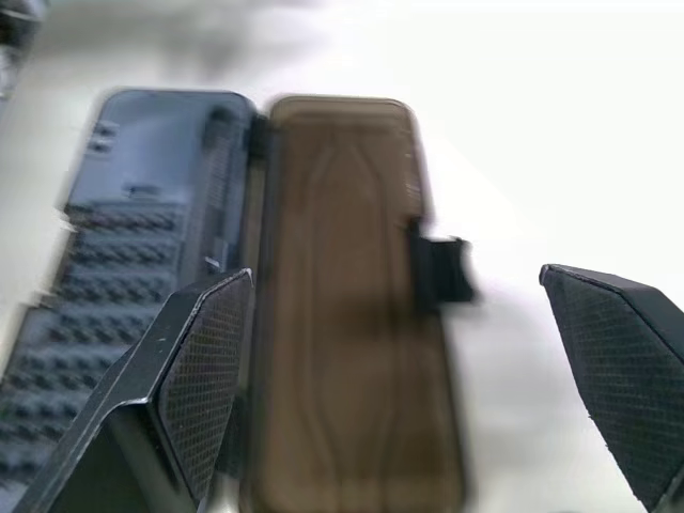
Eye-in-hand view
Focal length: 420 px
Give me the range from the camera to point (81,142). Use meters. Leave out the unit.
0.225
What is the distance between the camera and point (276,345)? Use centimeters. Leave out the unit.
17.4
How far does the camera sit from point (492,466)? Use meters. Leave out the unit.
0.161
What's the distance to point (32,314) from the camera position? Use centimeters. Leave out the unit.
17.1
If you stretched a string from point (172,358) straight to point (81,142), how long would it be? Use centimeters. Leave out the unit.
21.3
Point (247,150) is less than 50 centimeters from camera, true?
Yep
